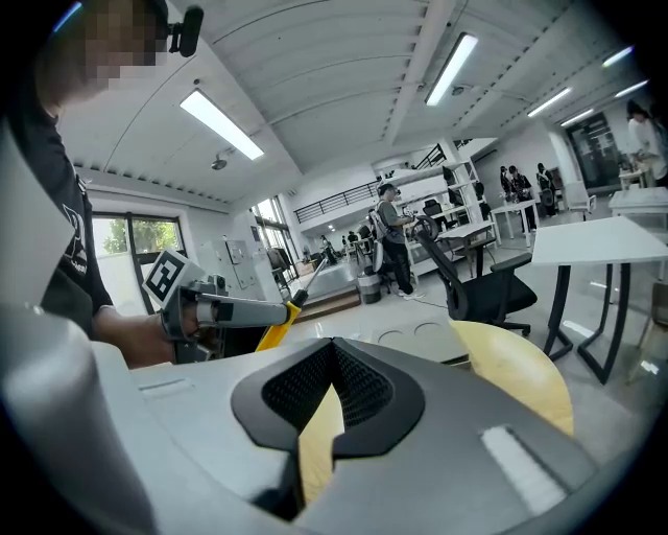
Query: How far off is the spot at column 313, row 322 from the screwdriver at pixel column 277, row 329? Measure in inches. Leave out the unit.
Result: 105.3
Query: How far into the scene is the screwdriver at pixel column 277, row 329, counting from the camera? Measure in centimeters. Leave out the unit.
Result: 17.1
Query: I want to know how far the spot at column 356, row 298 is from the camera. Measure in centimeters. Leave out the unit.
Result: 279.6
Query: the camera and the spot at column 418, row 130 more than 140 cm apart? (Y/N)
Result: Y
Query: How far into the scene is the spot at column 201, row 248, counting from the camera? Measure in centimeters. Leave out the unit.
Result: 203.7
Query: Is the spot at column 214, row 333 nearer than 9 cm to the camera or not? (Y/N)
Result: N
